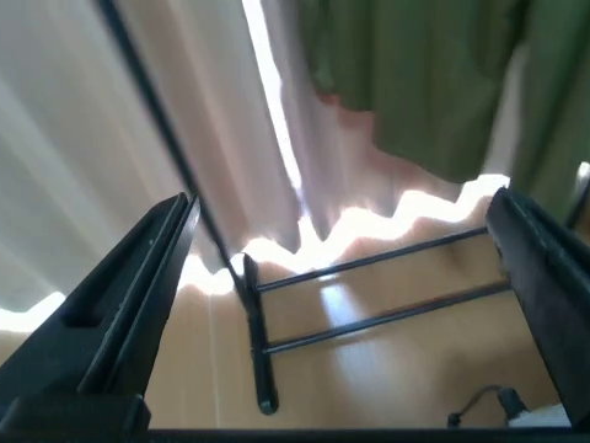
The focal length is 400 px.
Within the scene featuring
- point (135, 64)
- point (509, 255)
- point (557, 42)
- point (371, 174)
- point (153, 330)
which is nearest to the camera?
point (153, 330)

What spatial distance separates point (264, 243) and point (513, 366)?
24.80 inches

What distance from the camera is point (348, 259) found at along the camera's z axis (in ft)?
3.277

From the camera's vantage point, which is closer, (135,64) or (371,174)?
(135,64)

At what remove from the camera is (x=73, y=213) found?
0.870 metres

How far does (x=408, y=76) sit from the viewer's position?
54.9cm

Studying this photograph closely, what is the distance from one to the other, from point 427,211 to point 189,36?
0.685m

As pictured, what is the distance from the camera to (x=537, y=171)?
46.4cm

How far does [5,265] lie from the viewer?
0.918 meters

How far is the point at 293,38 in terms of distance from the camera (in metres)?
0.665

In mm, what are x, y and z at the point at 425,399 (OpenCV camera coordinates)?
(251, 341, 756)

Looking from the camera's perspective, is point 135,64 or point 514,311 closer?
point 135,64

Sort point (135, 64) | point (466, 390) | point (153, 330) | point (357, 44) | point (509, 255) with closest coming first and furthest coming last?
point (153, 330)
point (509, 255)
point (135, 64)
point (357, 44)
point (466, 390)

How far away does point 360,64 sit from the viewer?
628mm

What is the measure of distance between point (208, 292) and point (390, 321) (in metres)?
0.465

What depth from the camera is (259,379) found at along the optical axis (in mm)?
839

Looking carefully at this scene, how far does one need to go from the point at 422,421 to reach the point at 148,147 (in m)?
0.732

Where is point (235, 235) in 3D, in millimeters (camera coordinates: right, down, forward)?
(-150, 35, 1024)

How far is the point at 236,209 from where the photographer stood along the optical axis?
979 millimetres

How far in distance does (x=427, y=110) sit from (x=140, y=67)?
1.255ft

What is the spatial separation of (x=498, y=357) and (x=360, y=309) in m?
0.297

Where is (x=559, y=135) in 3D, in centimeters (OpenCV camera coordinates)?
(28.2, -9.1, 41.2)
